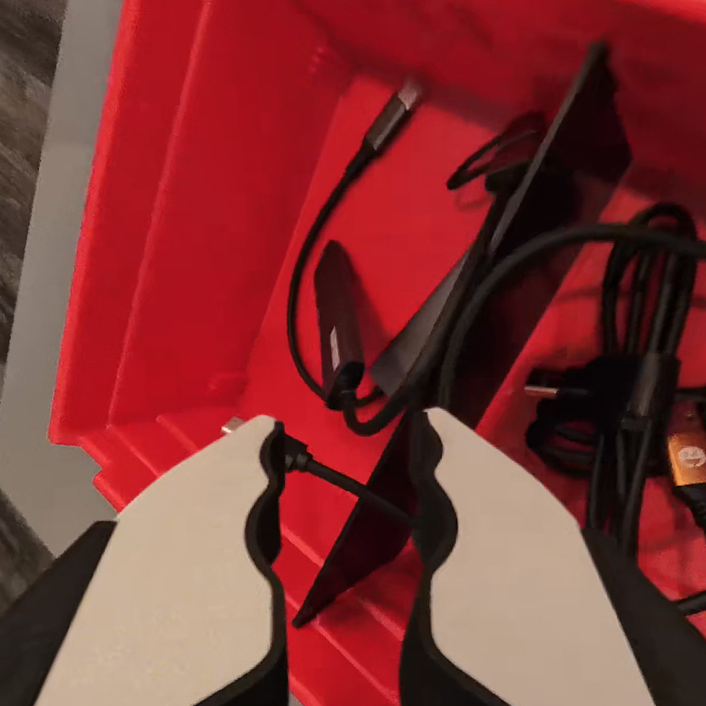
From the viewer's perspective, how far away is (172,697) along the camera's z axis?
0.06 metres

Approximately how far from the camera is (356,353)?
0.663 ft

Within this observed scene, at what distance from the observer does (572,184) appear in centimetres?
18.1

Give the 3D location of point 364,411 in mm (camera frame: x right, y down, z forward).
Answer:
(6, 32, 281)

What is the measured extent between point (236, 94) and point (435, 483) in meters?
0.20

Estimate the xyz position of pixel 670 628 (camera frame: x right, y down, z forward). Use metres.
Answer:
(0.042, 0.037, 0.070)

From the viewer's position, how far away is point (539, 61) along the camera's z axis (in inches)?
7.22

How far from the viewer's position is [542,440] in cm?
21.6

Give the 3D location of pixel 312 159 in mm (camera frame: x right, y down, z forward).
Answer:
(-18, -84, 292)

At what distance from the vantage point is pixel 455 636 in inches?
2.71

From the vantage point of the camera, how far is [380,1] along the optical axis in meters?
0.21

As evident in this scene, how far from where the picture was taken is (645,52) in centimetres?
14.4

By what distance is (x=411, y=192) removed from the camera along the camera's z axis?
10.53 inches
